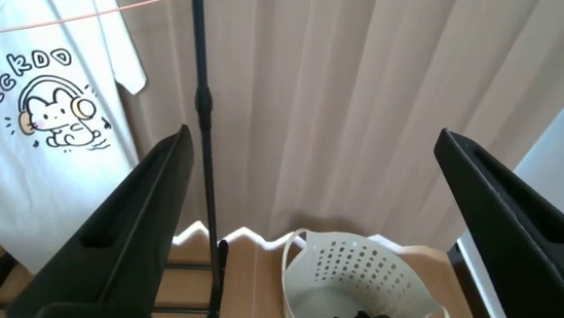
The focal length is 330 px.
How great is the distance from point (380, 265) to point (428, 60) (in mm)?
667

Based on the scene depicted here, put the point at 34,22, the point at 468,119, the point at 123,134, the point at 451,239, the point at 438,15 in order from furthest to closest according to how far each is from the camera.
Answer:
the point at 451,239, the point at 468,119, the point at 123,134, the point at 438,15, the point at 34,22

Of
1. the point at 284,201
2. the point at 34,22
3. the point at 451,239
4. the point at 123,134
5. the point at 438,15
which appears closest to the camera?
the point at 34,22

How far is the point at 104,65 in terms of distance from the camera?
29.23 inches

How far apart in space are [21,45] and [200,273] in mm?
939

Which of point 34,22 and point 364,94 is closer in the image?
point 34,22

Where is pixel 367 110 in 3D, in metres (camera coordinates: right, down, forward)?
(0.243, -0.137, 0.938)

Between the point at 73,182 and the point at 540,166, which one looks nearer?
the point at 73,182

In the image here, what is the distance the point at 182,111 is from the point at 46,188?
389 mm

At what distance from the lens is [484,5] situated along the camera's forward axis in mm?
746

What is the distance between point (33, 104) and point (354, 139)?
804mm

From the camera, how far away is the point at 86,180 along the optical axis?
880mm

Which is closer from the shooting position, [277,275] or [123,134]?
[123,134]

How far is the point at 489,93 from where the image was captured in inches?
36.02

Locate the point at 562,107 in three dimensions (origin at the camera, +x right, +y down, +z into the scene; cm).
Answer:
(80.9, -14.8, 92.6)

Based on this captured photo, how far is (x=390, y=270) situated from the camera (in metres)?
1.089

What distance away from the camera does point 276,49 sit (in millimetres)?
822

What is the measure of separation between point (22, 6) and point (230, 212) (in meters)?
0.897

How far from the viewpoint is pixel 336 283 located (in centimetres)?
124.5

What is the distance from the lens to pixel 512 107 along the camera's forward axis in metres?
0.954

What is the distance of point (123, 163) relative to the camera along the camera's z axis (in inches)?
34.08

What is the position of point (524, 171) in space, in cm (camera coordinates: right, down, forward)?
(81.0, 4.1, 108.2)

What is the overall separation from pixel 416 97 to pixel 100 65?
79.2 cm
